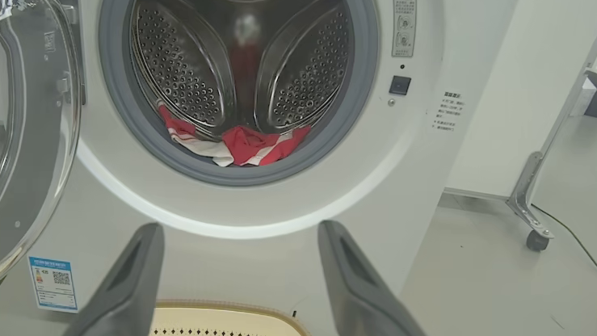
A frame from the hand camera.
Operator: Distance of the spot at pixel (397, 228) from the lens?
Robot: ~53.5 centimetres
Operator: The spot at pixel (299, 288) and the spot at pixel (189, 125): distance?
Robot: ~27.6 centimetres
Operator: between the spot at pixel (189, 125) and the spot at pixel (573, 73) which is further from camera
Robot: the spot at pixel (573, 73)
